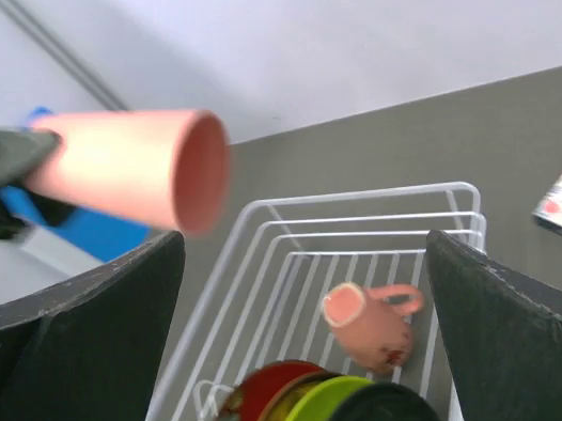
The tall pink cup at 150,168 has a width of 0.069 metres.
When the mug at 369,325 and the tall pink cup at 150,168 are compared by camera distance, the farther is the mug.
The estimated distance from the tall pink cup at 150,168 to the mug at 369,325 is 0.248 metres.
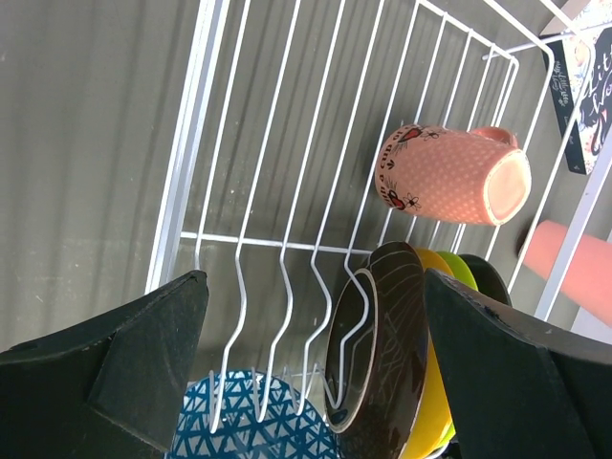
The mug at 445,174 has a width of 0.061 metres.
When the bowl at 288,435 and the mug at 445,174 are compared by camera distance, the farther is the bowl.
The estimated distance from the bowl at 288,435 to the mug at 445,174 is 0.218 metres.
